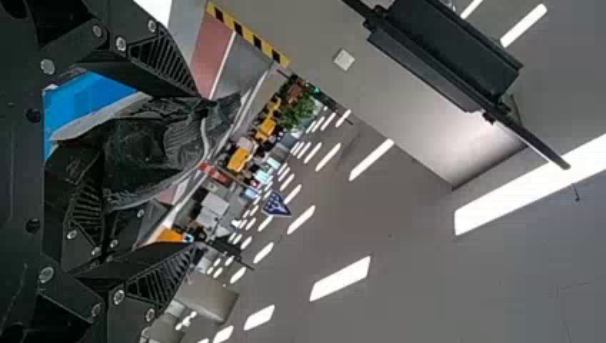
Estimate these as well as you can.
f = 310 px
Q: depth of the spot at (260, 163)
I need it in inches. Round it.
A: 373
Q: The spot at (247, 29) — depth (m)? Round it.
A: 2.49
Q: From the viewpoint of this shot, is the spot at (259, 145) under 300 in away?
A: No.
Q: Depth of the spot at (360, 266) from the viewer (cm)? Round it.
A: 348
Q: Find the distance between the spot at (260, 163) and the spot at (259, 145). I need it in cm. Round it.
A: 57
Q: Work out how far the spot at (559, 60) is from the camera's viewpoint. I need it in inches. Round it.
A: 104
